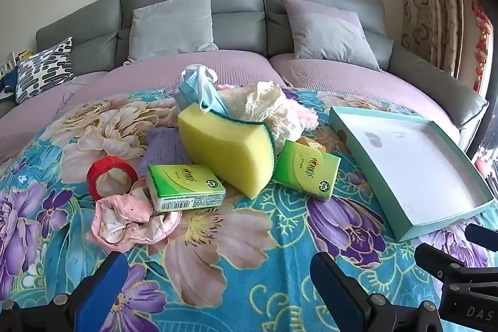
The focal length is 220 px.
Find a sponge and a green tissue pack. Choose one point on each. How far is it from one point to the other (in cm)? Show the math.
Sponge: pixel (237, 149), depth ≈ 16.6 cm
Green tissue pack: pixel (307, 170), depth ≈ 20.1 cm
Offset in the image plane ≈ 7.5 cm
Depth offset = 20.1 − 16.6 = 3.5 cm
Distance = √(offset in the image plane² + depth offset²) = √(7.5² + 3.5²) = 8.3 cm
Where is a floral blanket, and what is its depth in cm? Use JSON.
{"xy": [219, 315], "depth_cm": 13.6}
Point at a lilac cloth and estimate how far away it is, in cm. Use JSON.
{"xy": [319, 74], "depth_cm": 52.7}
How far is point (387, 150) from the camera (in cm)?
25.2
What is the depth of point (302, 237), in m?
0.18
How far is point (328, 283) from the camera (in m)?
0.09
